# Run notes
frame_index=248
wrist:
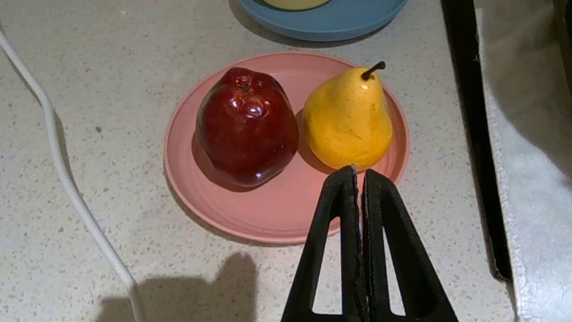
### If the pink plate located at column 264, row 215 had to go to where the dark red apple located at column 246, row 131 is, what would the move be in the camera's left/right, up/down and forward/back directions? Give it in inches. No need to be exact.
0 inches to the left, 2 inches up, 2 inches back

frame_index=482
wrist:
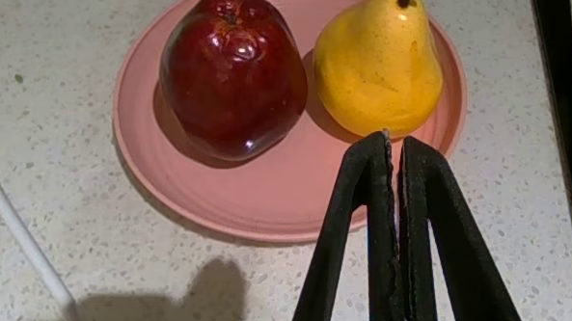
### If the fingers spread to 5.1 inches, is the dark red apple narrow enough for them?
yes

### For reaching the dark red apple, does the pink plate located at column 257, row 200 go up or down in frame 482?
up

